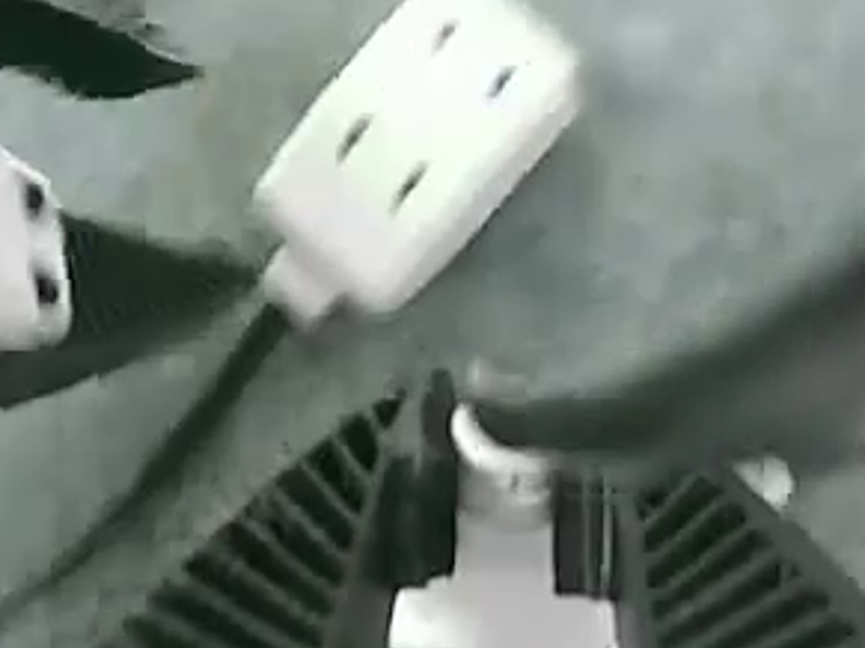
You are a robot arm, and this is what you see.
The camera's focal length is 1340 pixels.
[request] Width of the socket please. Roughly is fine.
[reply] 3 centimeters.
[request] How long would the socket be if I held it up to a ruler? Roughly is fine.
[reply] 7 centimeters.
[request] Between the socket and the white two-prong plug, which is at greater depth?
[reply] The socket.
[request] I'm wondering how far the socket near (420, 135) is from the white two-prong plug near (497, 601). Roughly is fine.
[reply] 11 centimeters.
